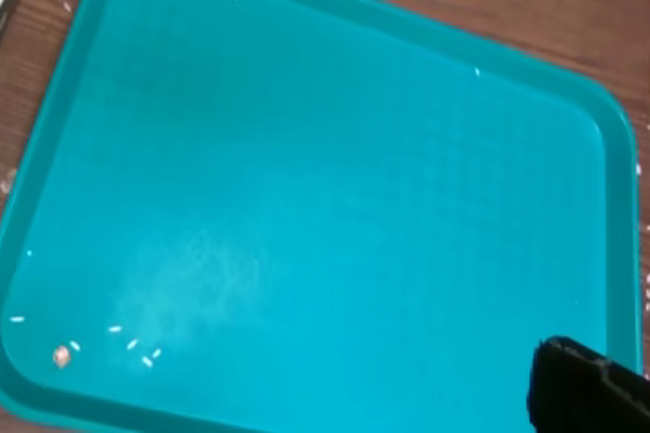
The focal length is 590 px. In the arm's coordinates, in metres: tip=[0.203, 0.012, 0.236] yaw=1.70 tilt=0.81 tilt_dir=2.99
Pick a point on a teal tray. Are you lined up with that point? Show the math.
Teal tray: pixel (325, 186)
Going straight down, the gripper lands at: (119, 347)
Offset right in the picture ≈ 0.120 m
Offset up in the picture ≈ 0.097 m
Picture right, in the arm's axes = (cos(yaw), sin(yaw)) = (cos(1.70), sin(1.70)) = (-0.129, 0.992)
Picture up, in the arm's axes = (-sin(yaw), cos(yaw)) = (-0.992, -0.129)
Move = offset right × picture right + offset up × picture up = 0.120 × (-0.129, 0.992) + 0.097 × (-0.992, -0.129) = (-0.112, 0.107) m
Target = tip + move = (0.203, 0.012) + (-0.112, 0.107) = (0.091, 0.119) m
Length of the move = √((-0.112)² + 0.107²) = 0.155 m
Lined up (within 0.02 m)? 0.155 ≥ 0.02, so no
